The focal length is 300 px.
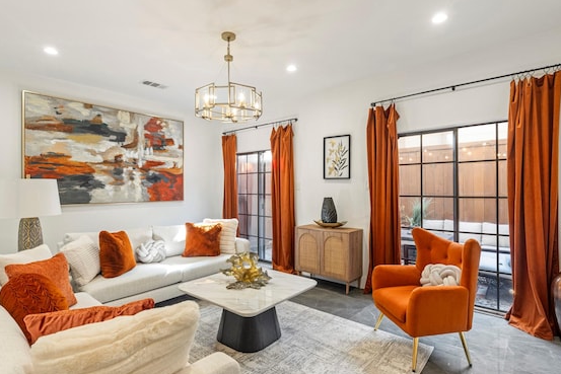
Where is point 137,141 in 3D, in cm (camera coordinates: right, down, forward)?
(-220, -70, 459)

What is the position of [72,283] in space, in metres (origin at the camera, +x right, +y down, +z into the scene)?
(-1.97, 0.91, 2.80)

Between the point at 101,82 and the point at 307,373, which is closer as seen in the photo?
the point at 307,373

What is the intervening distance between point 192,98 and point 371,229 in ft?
10.8

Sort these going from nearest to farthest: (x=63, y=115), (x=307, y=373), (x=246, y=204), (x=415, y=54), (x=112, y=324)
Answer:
1. (x=112, y=324)
2. (x=307, y=373)
3. (x=415, y=54)
4. (x=63, y=115)
5. (x=246, y=204)

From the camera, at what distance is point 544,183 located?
2786 mm

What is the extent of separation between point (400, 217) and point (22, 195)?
392 cm

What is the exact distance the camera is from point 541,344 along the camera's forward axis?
257 centimetres

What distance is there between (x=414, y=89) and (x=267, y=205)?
2.89 metres

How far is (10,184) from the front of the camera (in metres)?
2.61

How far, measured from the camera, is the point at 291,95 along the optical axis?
4.67m

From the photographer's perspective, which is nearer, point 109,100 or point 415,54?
point 415,54

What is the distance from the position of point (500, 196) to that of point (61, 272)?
410 cm

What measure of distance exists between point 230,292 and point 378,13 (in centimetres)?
262

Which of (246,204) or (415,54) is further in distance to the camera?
(246,204)

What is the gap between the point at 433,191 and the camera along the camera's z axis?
360cm

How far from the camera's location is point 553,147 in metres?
2.74

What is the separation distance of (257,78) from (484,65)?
253 centimetres

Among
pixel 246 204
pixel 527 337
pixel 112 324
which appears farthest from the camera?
pixel 246 204

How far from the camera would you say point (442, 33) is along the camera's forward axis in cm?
285

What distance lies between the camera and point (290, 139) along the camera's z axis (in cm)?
474

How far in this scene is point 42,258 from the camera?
239 cm

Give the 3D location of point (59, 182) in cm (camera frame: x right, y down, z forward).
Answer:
(-284, -5, 381)
